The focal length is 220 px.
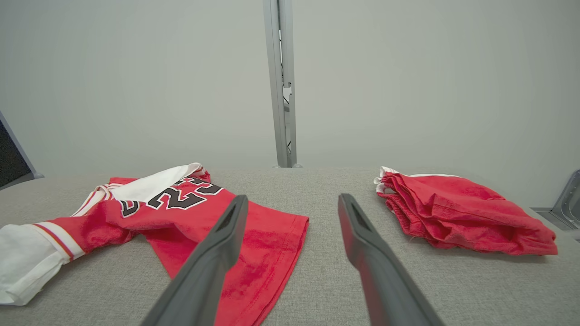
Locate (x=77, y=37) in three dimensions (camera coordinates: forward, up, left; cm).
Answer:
(61.2, 41.7, 61.3)

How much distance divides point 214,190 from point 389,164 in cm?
61.0

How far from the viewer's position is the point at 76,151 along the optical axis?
0.792m

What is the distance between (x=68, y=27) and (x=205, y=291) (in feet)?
3.082

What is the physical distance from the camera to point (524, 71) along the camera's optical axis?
1.893ft

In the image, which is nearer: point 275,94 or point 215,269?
point 215,269

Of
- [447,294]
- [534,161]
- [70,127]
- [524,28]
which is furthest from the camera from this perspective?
[70,127]

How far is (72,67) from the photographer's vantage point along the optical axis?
654 mm

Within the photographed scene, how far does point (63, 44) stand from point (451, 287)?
1.048m

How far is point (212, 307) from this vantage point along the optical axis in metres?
0.066

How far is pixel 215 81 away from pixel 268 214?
0.534 meters

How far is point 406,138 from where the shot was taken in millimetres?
696

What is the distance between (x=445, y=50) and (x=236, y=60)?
566 mm

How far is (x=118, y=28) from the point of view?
1.964ft

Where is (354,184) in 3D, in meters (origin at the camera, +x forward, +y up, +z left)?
(0.381, -0.005, -0.109)

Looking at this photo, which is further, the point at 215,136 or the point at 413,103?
the point at 215,136

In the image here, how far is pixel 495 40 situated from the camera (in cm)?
55.3

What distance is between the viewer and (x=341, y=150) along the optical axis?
735 mm

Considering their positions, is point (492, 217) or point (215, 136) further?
point (215, 136)

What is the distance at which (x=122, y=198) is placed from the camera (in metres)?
0.301

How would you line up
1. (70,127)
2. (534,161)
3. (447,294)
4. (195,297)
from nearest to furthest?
1. (195,297)
2. (447,294)
3. (534,161)
4. (70,127)

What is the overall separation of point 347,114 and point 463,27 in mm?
356

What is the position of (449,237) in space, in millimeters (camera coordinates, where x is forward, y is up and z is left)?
(212, -54, -154)
